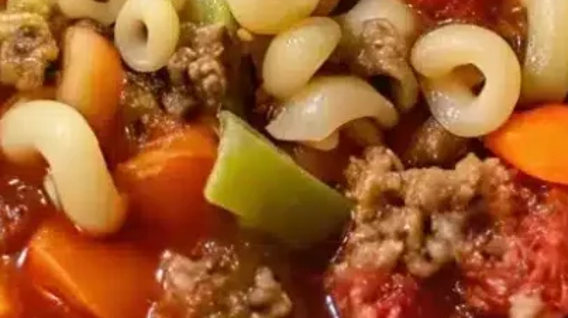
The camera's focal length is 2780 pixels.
lens-to-elbow macaroni at (65, 161) distance:
41.9 centimetres
camera-to-diced tomato at (537, 258) distance:
41.2 centimetres
depth to the spot at (103, 163):
42.2 centimetres
viewer distance to the spot at (423, 7):
44.2 centimetres
the spot at (230, 261) depth value:
41.9 centimetres
sensor-to-spot at (382, 199) distance:
42.0 centimetres
distance between the elbow macaroni at (65, 161) and the diced tomato at (537, 258):
7.2 centimetres
